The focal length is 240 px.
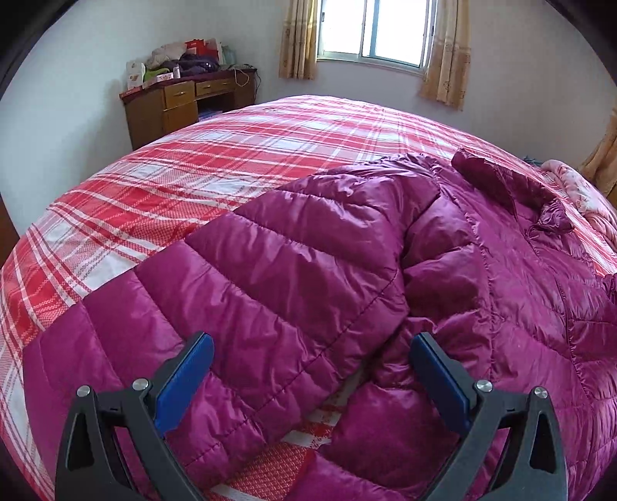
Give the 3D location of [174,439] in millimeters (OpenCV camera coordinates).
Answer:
(-62, 79, 72)

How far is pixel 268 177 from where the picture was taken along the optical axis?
269mm

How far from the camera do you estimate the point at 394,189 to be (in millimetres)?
176

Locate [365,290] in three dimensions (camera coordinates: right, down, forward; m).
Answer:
(0.029, 0.013, 0.123)

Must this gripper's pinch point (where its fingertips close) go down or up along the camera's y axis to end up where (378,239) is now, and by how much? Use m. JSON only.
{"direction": "up", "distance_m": 0.051}

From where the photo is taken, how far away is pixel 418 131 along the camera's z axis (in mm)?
576

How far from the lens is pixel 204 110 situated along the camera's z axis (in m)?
1.552

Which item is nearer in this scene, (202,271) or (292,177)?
(202,271)

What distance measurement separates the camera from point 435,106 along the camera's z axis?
4.815 ft

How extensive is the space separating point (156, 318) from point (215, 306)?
37 mm

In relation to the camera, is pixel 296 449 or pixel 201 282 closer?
pixel 296 449

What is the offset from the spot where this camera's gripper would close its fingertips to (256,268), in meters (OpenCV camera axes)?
(-0.032, -0.033, 0.010)

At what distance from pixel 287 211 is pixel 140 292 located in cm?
11.8

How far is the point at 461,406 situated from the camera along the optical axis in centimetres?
5.8

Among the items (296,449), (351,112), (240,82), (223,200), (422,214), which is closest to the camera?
(296,449)

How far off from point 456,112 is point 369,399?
224.3 centimetres

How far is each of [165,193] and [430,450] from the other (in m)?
0.320

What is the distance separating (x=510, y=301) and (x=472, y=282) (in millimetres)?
33

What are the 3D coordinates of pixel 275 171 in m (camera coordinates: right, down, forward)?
(-0.044, -0.120, 0.284)

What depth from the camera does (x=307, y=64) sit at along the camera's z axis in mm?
1540

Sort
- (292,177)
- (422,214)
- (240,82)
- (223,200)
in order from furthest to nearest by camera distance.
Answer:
(240,82)
(292,177)
(223,200)
(422,214)

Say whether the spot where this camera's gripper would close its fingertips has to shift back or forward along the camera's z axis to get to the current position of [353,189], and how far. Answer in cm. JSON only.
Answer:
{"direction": "forward", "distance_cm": 4.5}

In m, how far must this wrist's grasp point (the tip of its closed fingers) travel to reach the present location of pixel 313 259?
0.039

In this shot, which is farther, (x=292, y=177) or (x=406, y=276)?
(x=292, y=177)

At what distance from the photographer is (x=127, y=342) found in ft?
0.315

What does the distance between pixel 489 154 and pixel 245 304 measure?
36.84 inches

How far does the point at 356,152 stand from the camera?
35.7 cm
